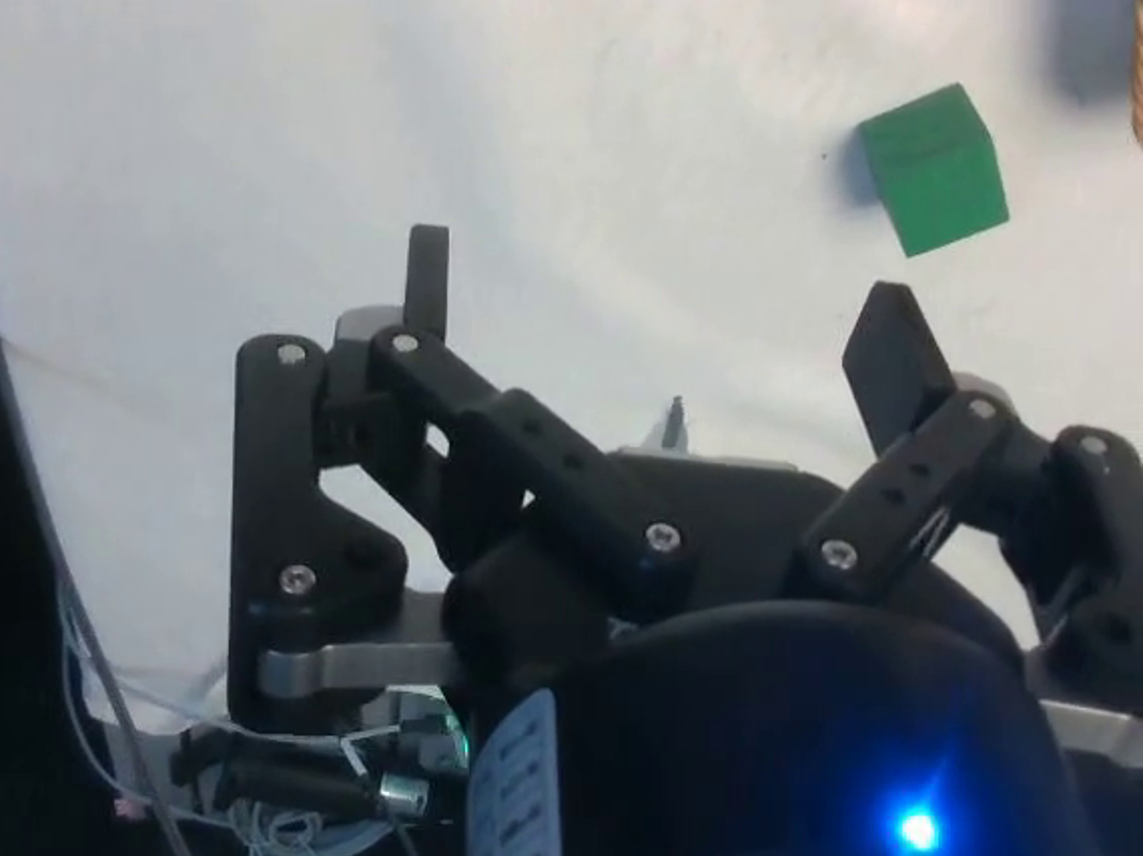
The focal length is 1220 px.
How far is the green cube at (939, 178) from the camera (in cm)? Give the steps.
Actual span ≈ 6.8 cm
Edge pixels: (910, 103), (962, 238)
Apparent span = √((962 − 910)² + (238 − 103)²) = 145 px
Distance from the camera = focal length × actual span ÷ apparent span = 1220 × 6.8 ÷ 145 = 57.2 cm
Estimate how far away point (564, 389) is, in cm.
70.5
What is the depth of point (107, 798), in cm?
105.3
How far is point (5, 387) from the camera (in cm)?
69.0
